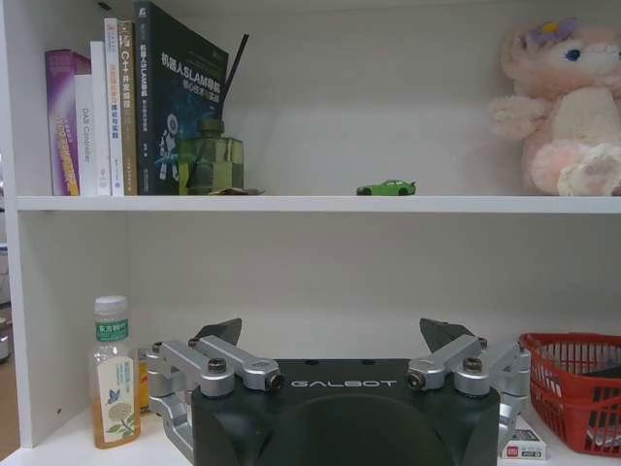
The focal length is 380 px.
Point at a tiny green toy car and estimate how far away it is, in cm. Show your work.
Pixel: (393, 186)
Opposite edges: (358, 187), (415, 187)
Apparent size = 415 - 358 = 57 px
Real size ≈ 7.9 cm
Distance = focal length · real size / apparent size = 380 · 7.9 / 57 = 52.7 cm
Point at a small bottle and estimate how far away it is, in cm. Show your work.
Pixel: (114, 403)
Opposite edges: (109, 296), (118, 445)
Apparent size = √((118 - 109)² + (445 - 296)²) = 149 px
Real size ≈ 20.9 cm
Distance = focal length · real size / apparent size = 380 · 20.9 / 149 = 53.3 cm
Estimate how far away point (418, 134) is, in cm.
65.7
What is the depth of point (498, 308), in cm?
66.9
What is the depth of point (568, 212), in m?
0.418
